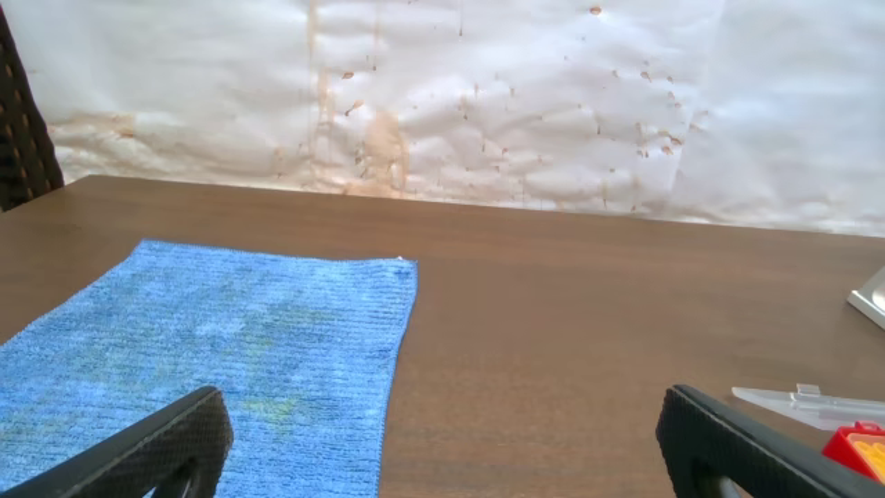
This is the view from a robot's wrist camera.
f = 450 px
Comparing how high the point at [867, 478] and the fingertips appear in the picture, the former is lower.
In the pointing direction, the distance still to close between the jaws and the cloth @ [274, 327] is 8.9 inches.
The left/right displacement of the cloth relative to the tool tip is 5.8 inches left.
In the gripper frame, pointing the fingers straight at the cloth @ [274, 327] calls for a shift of 5.8 inches left and 5.9 inches down.
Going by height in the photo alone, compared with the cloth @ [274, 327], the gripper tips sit lower.
